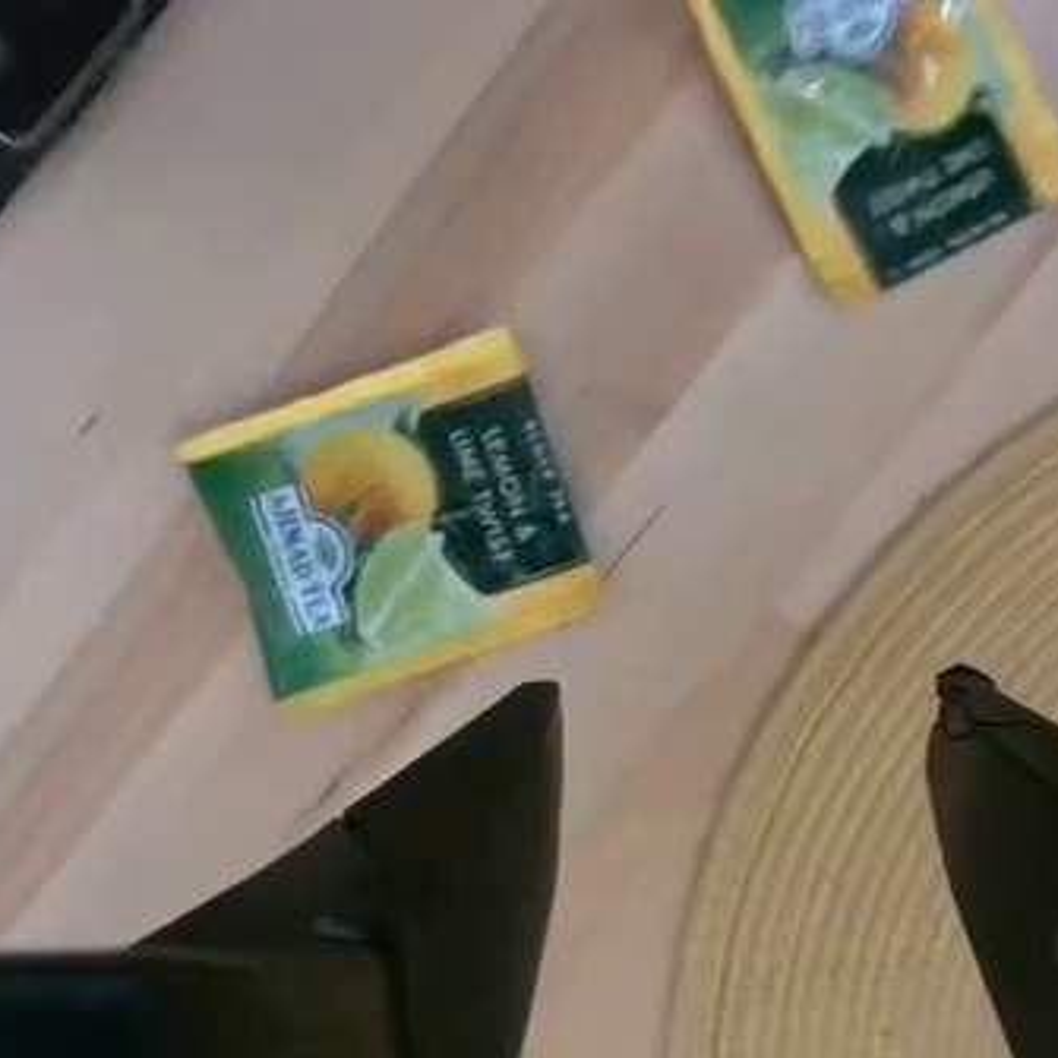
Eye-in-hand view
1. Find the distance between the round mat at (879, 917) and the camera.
about 0.237 m
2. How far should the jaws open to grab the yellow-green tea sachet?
about 0.072 m
